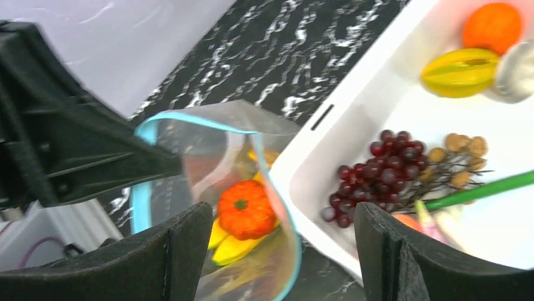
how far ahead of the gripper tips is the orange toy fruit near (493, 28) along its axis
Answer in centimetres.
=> About 31.0 centimetres along the axis.
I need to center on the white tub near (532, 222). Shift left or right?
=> For the white tub near (532, 222), it's right.
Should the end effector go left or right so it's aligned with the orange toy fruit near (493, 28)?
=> Looks like right.
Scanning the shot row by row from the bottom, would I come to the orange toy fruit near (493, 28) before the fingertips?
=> No.
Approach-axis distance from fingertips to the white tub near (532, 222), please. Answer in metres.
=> Approx. 0.105 metres.
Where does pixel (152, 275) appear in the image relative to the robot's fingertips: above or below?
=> Pixel (152, 275) appears below the robot's fingertips in the image.
